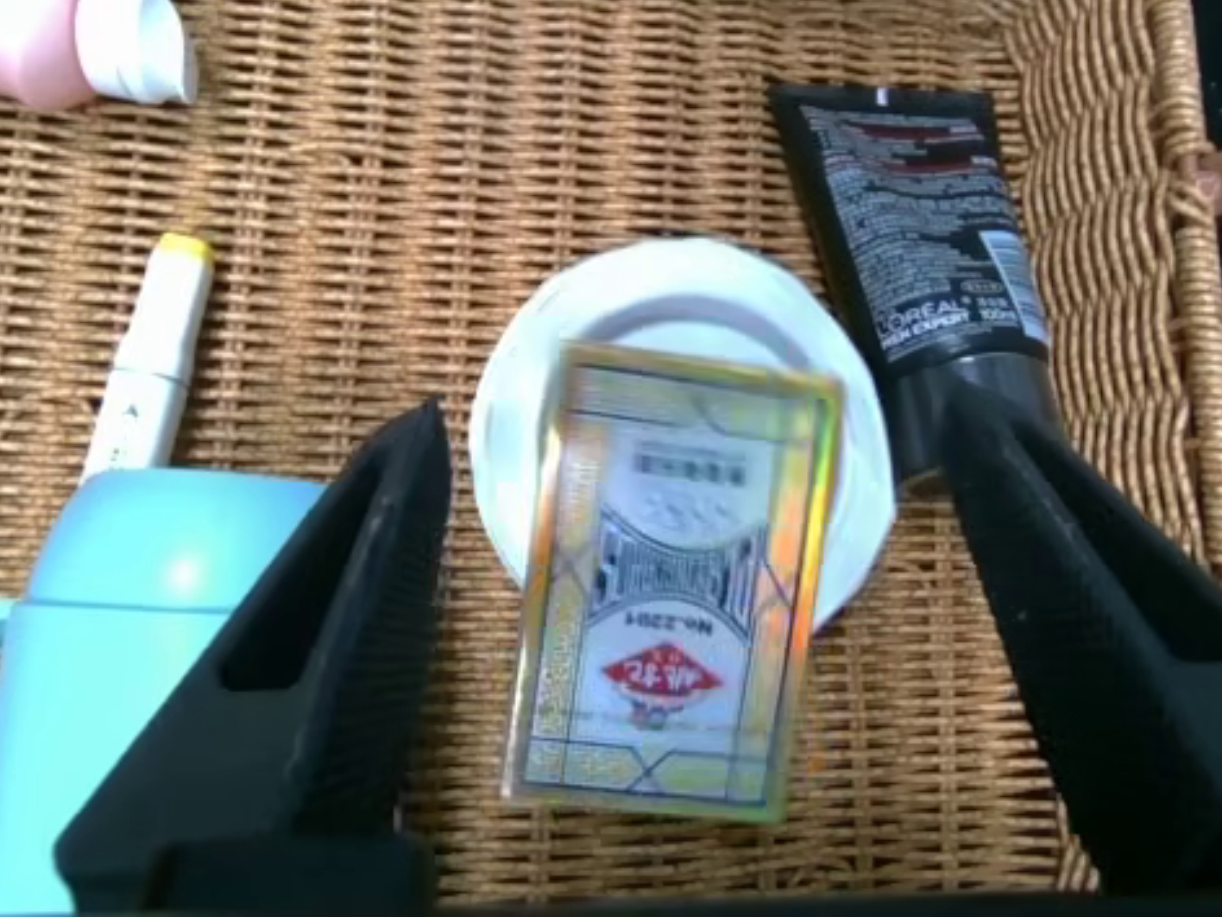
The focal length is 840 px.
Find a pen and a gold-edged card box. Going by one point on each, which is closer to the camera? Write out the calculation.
Pen: pixel (143, 348), depth: about 19.9 cm
Gold-edged card box: pixel (669, 594), depth: about 17.6 cm
Comparison: 17.6 < 19.9
Answer: gold-edged card box
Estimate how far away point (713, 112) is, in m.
0.256
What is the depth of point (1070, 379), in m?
0.245
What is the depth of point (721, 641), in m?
0.177
